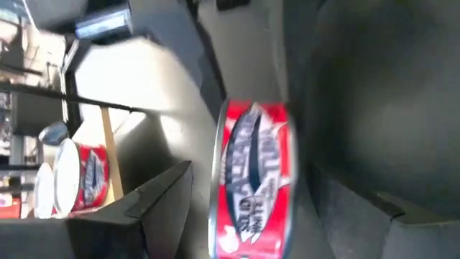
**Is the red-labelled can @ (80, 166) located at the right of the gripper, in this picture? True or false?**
False.

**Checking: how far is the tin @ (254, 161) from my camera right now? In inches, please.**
3.6 inches.

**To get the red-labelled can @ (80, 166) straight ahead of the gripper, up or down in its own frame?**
Down.

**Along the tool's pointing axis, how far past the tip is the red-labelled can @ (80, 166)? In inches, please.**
4.7 inches.

